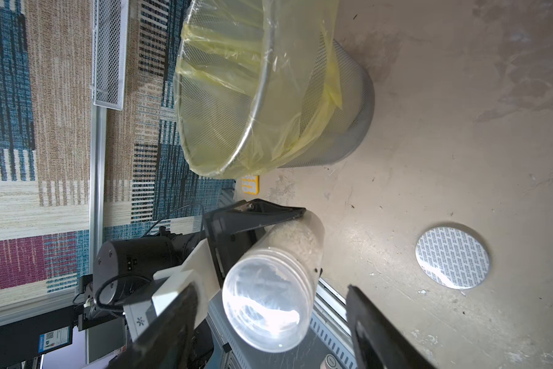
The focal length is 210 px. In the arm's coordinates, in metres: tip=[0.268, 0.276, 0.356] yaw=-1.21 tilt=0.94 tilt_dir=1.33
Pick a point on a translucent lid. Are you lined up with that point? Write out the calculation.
Translucent lid: pixel (268, 296)
Going straight down, the gripper lands at: (439, 221)
Gap right in the image ≈ -0.022 m
Gap up in the image ≈ -0.011 m
Image right, in the arm's axes = (cos(yaw), sin(yaw)) = (cos(-1.21), sin(-1.21)) = (0.353, -0.936)
Image up, in the arm's axes = (-sin(yaw), cos(yaw)) = (0.936, 0.353)
Move = gap right × image right + gap up × image up = -0.022 × (0.353, -0.936) + (-0.011) × (0.936, 0.353) = (-0.018, 0.017) m
New position = tip + move = (0.268, 0.276) + (-0.018, 0.017) = (0.250, 0.293) m
Length of the move = √((-0.018)² + 0.017²) = 0.025 m
Lined up (within 0.02 m)? 0.025 ≥ 0.02, so no
